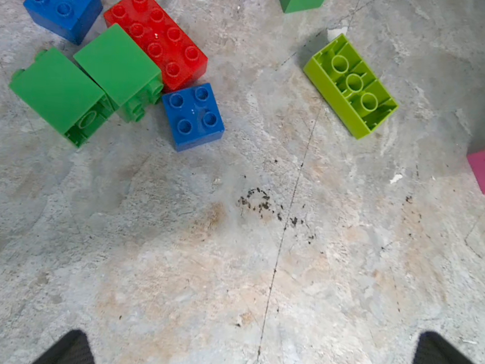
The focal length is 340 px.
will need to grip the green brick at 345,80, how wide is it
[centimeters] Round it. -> Roughly 4 centimeters.
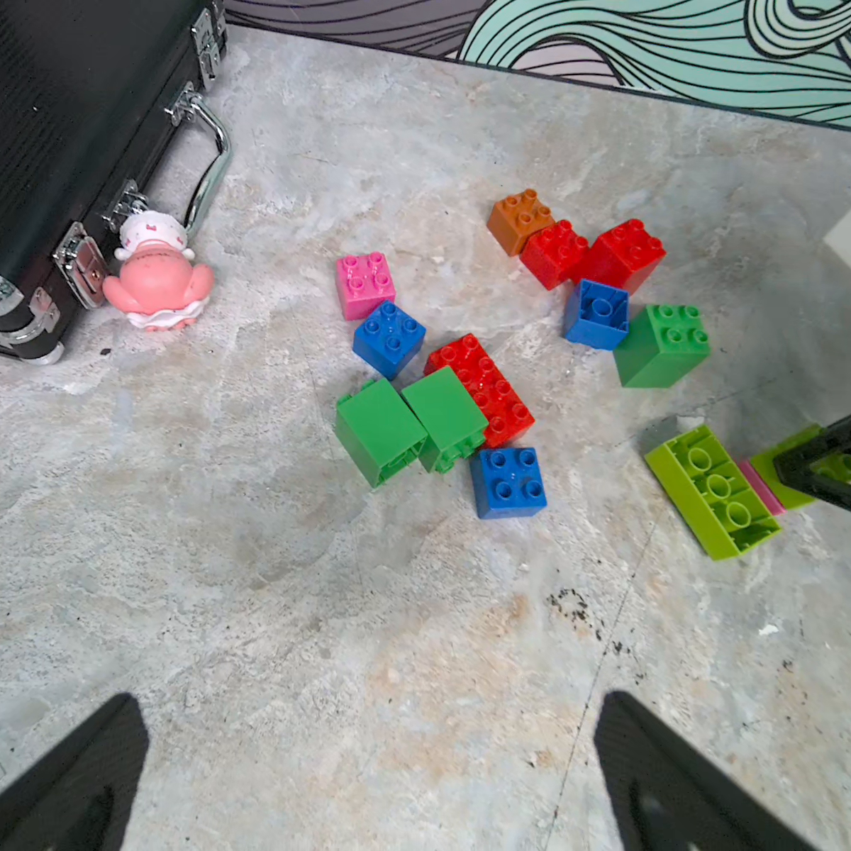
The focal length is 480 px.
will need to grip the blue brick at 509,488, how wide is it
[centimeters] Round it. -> Roughly 3 centimeters.
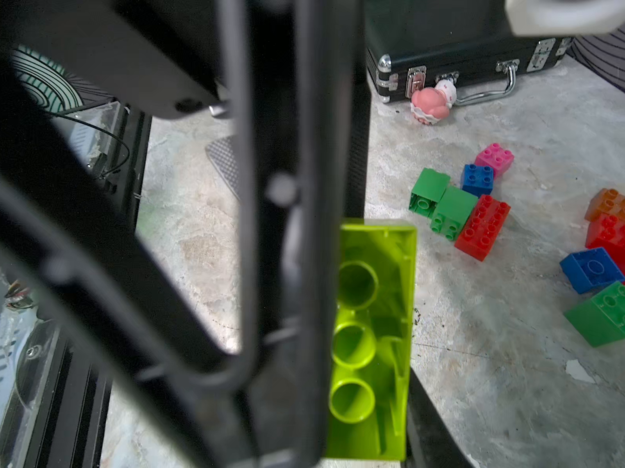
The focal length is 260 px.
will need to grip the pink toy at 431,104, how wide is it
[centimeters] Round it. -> Roughly 5 centimeters.
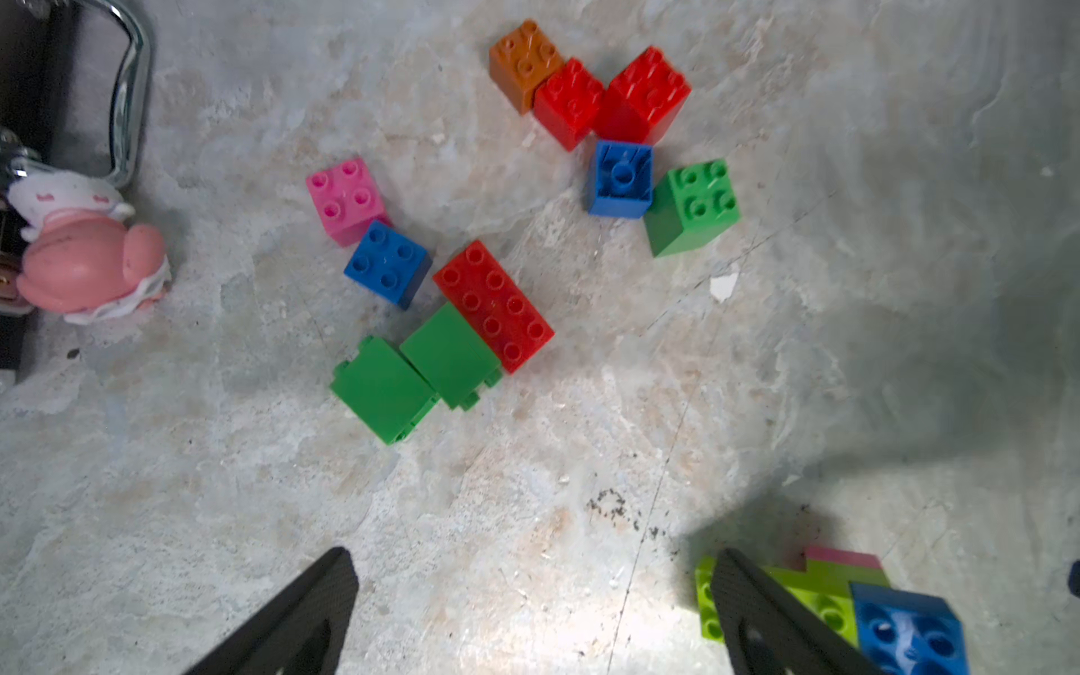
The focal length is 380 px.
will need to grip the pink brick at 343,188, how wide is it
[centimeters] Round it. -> Roughly 3 centimeters.
